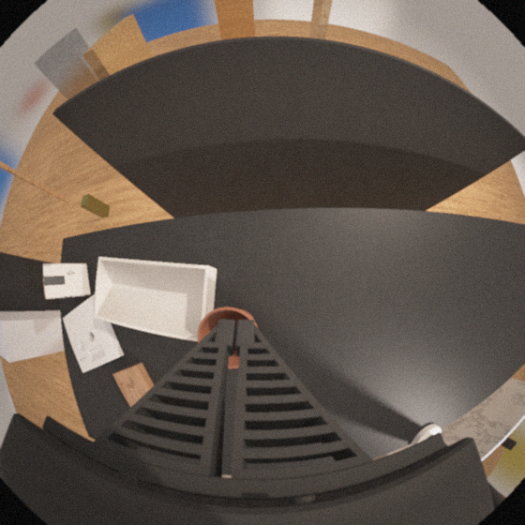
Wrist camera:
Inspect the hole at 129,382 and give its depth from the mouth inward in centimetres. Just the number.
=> 0.6
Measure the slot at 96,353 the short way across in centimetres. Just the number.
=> 2.6
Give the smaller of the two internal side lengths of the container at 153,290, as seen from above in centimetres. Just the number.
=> 10.6
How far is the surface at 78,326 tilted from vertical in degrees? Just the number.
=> 90
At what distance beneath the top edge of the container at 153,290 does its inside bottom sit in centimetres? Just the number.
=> 4.4
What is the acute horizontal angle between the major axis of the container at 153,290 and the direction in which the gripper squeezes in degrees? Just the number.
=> 5
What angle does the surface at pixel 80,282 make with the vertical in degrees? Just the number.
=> 24
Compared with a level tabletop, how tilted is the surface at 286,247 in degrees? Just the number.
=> 0
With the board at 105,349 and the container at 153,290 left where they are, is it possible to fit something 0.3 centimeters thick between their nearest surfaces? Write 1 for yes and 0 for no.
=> 1
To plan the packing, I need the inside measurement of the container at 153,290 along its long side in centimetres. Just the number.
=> 21.9
